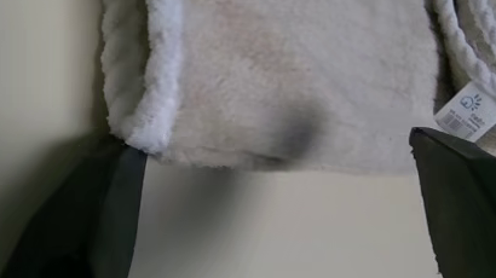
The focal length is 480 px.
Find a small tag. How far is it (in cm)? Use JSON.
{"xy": [473, 113], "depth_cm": 27.1}
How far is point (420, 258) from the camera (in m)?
0.25
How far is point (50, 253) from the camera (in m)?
0.07
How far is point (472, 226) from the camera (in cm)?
9.2
